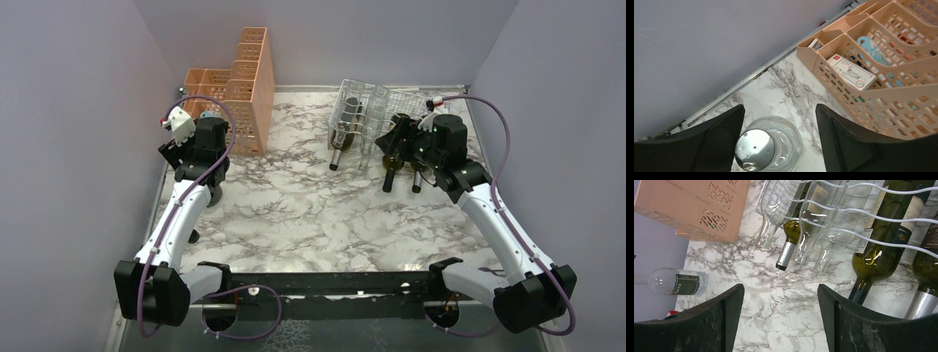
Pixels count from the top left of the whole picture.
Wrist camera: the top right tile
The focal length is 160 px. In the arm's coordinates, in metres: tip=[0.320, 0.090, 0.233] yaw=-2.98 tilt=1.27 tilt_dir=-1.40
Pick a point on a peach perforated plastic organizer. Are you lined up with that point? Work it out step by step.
Peach perforated plastic organizer: pixel (885, 89)
Spot straight below the gripper: (782, 121)
Offset right in the picture ≈ 0.145 m
Offset up in the picture ≈ 0.040 m
Picture right, in the arm's axes = (cos(yaw), sin(yaw)) = (cos(-2.98), sin(-2.98)) = (-0.987, -0.161)
Picture up, in the arm's axes = (-sin(yaw), cos(yaw)) = (0.161, -0.987)
Move = offset right × picture right + offset up × picture up = 0.145 × (-0.987, -0.161) + 0.040 × (0.161, -0.987) = (-0.137, -0.063) m
New position = tip + move = (0.320, 0.090) + (-0.137, -0.063) = (0.183, 0.027) m
Distance to move = √((-0.137)² + (-0.063)²) = 0.151 m
Lined up (within 0.02 m)? 0.151 ≥ 0.02, so no
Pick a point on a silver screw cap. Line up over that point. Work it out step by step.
Silver screw cap: pixel (770, 147)
Spot straight below the gripper: (782, 121)
Offset right in the picture ≈ -0.006 m
Offset up in the picture ≈ -0.037 m
Picture right, in the arm's axes = (cos(yaw), sin(yaw)) = (cos(-2.98), sin(-2.98)) = (-0.987, -0.161)
Picture up, in the arm's axes = (-sin(yaw), cos(yaw)) = (0.161, -0.987)
Move = offset right × picture right + offset up × picture up = -0.006 × (-0.987, -0.161) + (-0.037) × (0.161, -0.987) = (0.000, 0.037) m
New position = tip + move = (0.320, 0.090) + (0.000, 0.037) = (0.320, 0.127) m
Distance to move = √(0.000² + 0.037²) = 0.037 m
Lined up to begin with (within 0.02 m)? 0.037 ≥ 0.02, so no
